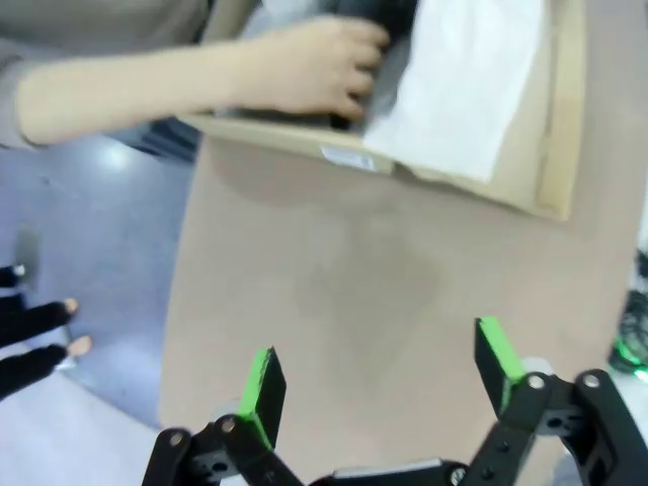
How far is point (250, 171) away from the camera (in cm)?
43.3

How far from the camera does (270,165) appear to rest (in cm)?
42.8

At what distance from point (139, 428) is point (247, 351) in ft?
4.98

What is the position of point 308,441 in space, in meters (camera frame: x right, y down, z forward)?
(-0.031, 0.242, 0.450)

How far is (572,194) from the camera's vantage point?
1.226ft

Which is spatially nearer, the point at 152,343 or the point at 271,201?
the point at 271,201

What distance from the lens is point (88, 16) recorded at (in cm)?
26.8

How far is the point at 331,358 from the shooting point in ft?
1.43

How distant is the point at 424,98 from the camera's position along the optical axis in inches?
10.11

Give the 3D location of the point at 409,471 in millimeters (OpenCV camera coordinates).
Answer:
(17, 47, 71)

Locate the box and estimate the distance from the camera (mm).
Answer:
[559, 132], 355 mm

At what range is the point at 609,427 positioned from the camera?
2.61 inches

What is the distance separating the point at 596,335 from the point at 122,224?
1.70 m

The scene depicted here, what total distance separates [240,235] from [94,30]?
12.34 inches

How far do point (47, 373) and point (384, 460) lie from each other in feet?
5.52

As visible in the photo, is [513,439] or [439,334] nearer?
[513,439]

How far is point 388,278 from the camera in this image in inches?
16.49

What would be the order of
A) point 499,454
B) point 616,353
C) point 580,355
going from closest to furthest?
point 499,454, point 580,355, point 616,353
